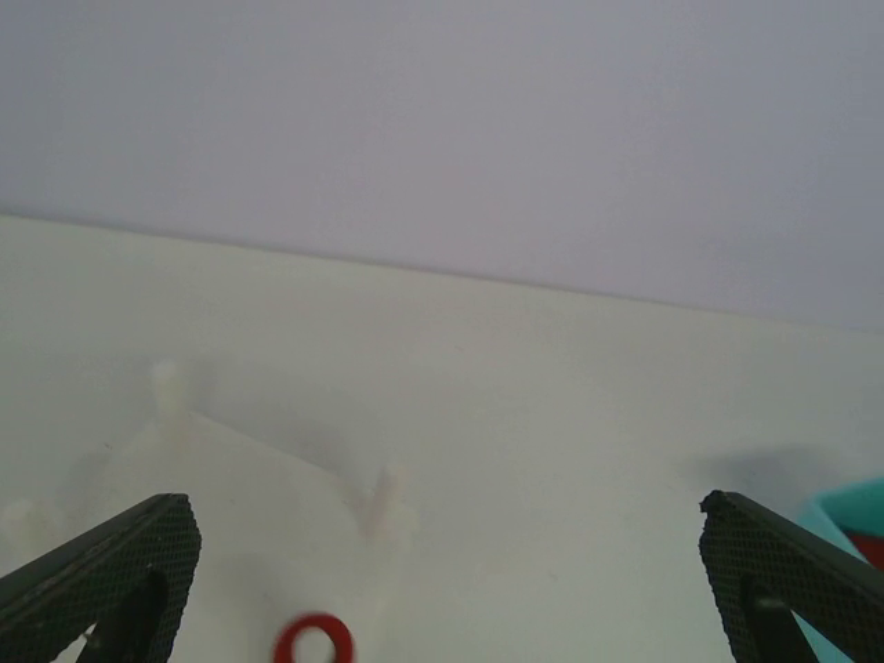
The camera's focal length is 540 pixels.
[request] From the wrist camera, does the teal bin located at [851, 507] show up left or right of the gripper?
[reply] right
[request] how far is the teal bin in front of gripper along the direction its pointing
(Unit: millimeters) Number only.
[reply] 192
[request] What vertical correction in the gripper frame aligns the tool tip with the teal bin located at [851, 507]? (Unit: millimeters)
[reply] 174 down
